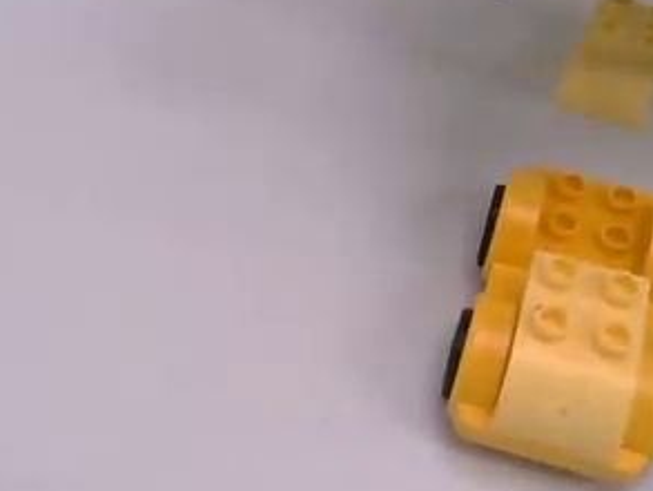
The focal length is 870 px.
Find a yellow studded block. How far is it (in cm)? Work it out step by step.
Location: (618, 68)
Edge pixels: (597, 116), (645, 5)
Apparent size = √((645 − 597)² + (116 − 5)²) = 121 px
True size ≈ 4.5 cm
Depth = focal length × true size ÷ apparent size = 870 × 4.5 ÷ 121 = 32.4 cm
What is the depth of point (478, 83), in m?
0.330
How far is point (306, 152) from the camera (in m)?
0.310
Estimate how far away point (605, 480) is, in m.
0.232
